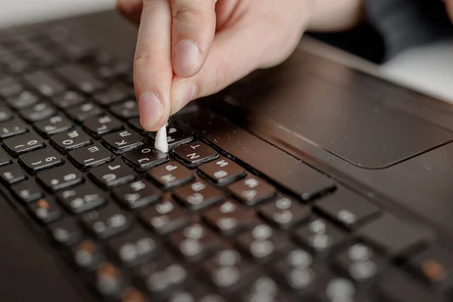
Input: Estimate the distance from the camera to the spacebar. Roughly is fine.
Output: 287 millimeters
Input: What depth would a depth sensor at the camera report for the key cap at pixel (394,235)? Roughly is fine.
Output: 243 millimeters
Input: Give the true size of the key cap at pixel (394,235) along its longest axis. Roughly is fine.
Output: 21 millimeters
